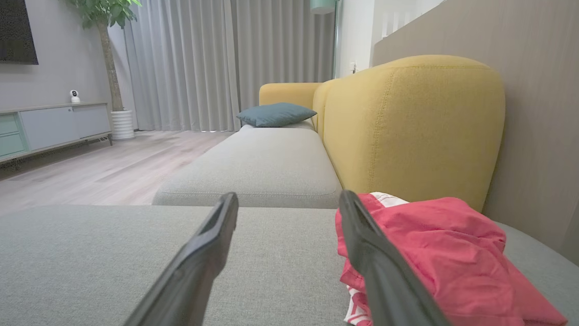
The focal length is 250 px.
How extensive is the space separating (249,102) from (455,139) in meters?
3.499

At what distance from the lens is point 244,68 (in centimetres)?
369.3

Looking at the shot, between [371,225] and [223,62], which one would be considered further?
[223,62]

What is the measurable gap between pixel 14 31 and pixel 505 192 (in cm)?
343.0

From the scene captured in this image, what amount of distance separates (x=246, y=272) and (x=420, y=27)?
1.167m

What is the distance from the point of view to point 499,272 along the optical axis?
0.222 meters

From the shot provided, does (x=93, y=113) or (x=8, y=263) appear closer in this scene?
(x=8, y=263)

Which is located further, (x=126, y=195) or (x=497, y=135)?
(x=126, y=195)

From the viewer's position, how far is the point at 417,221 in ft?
0.863

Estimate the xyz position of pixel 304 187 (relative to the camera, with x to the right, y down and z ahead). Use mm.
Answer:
(40, 69, 699)

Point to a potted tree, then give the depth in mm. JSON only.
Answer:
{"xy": [95, 6], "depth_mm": 2692}

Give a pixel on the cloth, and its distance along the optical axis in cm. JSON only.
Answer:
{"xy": [433, 251], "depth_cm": 23.2}

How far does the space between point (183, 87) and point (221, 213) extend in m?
4.147

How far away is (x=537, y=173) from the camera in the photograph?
497 millimetres

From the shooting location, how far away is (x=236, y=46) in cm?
362.1

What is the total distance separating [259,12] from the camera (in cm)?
349.7

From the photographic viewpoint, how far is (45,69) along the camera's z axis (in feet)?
7.981

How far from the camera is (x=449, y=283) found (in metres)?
0.204

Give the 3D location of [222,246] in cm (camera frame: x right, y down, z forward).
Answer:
(-2.3, 2.9, 8.5)

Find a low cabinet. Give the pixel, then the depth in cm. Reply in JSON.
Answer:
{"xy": [23, 127], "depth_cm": 188.9}
